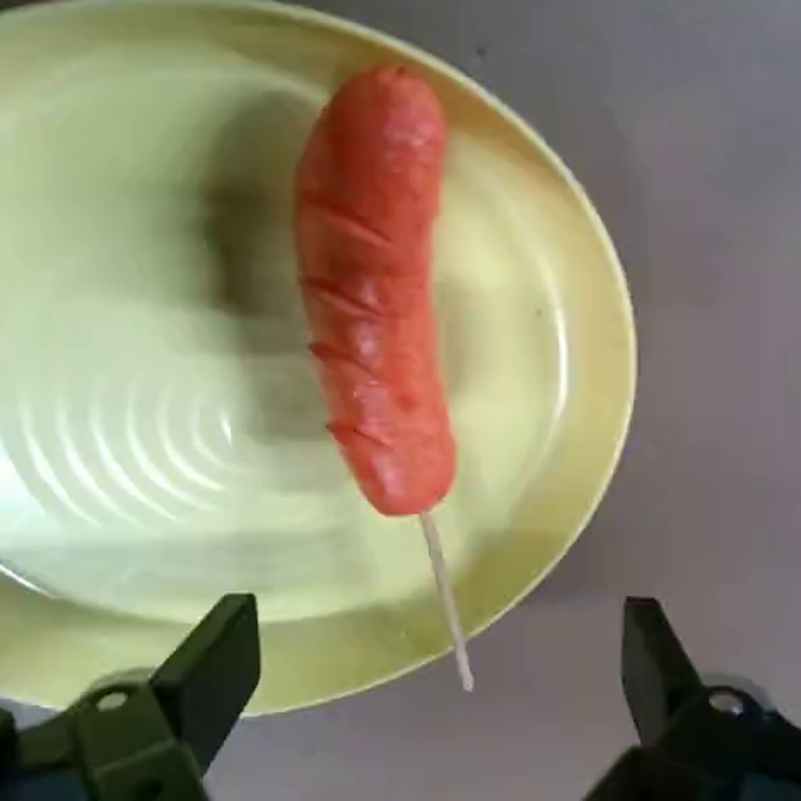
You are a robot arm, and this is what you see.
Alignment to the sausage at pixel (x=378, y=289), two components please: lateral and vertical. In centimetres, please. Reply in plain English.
Getting the TCP in line with the sausage at pixel (x=378, y=289) takes 1.0 centimetres left and 7.5 centimetres up.
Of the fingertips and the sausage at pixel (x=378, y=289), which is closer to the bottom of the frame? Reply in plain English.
The fingertips are nearer the bottom of the frame than the sausage at pixel (x=378, y=289).
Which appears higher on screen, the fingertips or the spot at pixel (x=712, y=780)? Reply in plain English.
The fingertips are higher in the picture.
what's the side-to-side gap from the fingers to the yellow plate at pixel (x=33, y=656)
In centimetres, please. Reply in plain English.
Laterally, the yellow plate at pixel (x=33, y=656) lies away from the gripper tips by 10.8 centimetres left.
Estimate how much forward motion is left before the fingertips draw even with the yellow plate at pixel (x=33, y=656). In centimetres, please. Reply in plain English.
Ignoring sideways offset, the yellow plate at pixel (x=33, y=656) is ahead of the fingertips along the gripper's pointing direction by 1.0 centimetres.
